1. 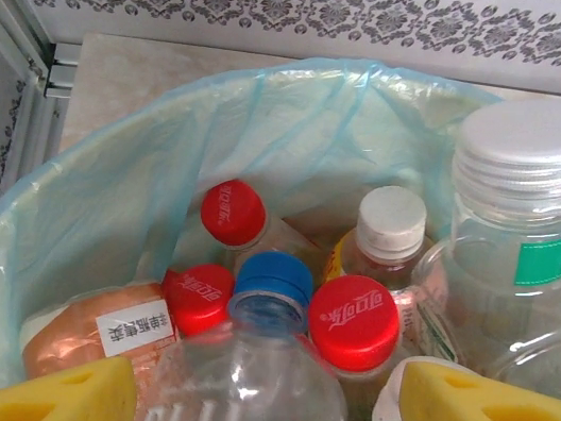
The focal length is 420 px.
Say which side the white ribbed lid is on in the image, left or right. Right.
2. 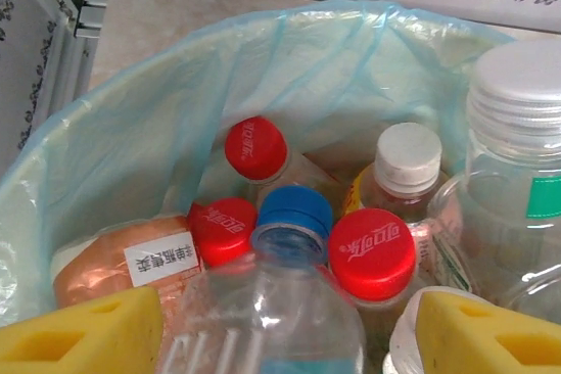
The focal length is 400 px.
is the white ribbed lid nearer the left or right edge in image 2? Right.
